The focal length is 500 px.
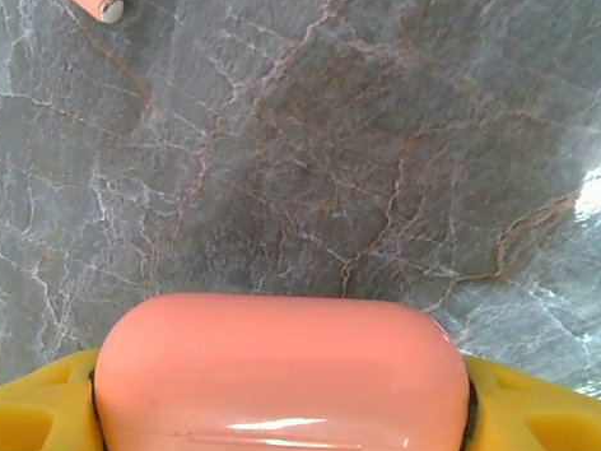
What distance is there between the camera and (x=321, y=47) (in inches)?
3.46

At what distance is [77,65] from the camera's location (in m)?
0.10

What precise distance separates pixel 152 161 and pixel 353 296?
0.183 ft

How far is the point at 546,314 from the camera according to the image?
0.10m

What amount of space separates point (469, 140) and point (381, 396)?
47 mm

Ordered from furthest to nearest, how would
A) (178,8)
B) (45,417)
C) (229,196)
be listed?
(229,196), (178,8), (45,417)

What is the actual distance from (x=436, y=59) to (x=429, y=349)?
0.156ft

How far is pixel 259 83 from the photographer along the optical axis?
95 mm

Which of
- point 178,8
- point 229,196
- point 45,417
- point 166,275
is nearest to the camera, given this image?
point 45,417

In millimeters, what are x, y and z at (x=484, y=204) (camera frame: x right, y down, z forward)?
(35, -4, 95)

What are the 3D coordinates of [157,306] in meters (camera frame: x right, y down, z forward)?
(-0.023, 0.013, 0.081)

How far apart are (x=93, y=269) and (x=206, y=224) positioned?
4.3cm

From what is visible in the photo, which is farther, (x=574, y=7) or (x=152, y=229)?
(x=152, y=229)

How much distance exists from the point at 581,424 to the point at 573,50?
5.6 cm

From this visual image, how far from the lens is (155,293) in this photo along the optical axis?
5.39 inches

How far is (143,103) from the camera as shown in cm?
10.5

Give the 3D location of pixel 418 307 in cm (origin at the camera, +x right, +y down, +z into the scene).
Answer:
(2.6, 1.8, 11.3)

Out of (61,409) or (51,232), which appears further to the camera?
(51,232)

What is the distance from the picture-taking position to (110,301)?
0.475ft

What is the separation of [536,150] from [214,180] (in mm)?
65

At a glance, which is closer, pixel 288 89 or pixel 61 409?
pixel 61 409

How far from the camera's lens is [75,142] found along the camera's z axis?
116 mm

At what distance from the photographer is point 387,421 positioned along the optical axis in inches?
2.81
